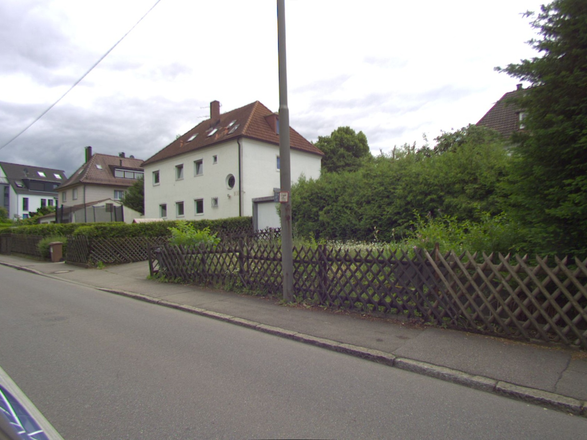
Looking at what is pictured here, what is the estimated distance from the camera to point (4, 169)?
68342mm

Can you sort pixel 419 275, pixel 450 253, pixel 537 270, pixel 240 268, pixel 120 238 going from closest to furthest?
pixel 537 270, pixel 450 253, pixel 419 275, pixel 240 268, pixel 120 238

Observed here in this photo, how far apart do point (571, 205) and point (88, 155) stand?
171 ft

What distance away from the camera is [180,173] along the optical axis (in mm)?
29029

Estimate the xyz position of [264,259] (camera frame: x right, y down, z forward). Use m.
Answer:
(-0.60, 0.78, 7.53)

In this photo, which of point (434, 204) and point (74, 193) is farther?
point (74, 193)

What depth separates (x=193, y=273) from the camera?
30.1 feet

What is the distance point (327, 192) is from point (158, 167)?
2299cm

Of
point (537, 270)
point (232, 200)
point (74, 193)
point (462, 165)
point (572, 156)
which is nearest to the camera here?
point (537, 270)

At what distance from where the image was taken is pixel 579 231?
456cm

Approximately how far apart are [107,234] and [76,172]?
127 ft

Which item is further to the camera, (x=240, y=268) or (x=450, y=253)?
(x=240, y=268)

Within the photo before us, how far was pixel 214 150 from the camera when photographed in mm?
25647

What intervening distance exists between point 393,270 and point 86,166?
4950cm

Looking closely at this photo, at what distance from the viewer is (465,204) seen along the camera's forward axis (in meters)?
8.43

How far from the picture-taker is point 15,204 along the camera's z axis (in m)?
65.6

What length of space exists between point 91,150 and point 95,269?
128 feet

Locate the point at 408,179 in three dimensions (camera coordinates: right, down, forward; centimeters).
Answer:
(313, -108, 986)

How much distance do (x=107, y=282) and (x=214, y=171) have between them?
15671 mm

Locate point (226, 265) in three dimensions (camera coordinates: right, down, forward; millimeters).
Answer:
(-1630, 1093, 9006)

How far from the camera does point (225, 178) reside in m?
24.8

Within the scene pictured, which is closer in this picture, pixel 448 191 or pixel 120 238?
pixel 448 191

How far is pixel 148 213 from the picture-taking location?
31.8m
